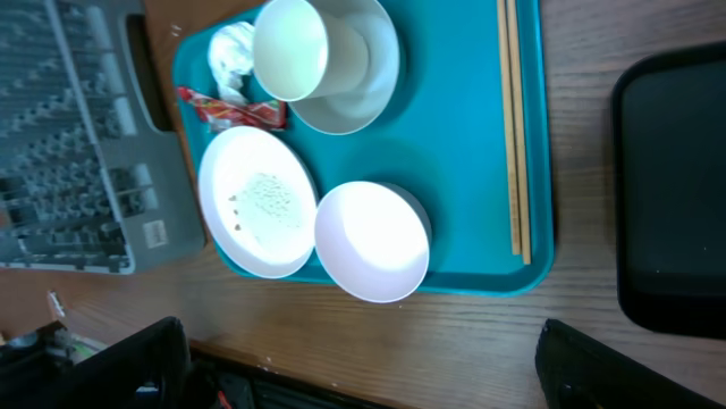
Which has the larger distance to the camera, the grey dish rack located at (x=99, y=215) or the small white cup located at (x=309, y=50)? grey dish rack
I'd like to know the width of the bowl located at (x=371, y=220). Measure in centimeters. 11.3
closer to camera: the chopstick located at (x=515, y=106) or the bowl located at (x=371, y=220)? chopstick
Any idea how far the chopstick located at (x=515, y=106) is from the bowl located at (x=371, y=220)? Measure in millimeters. 169
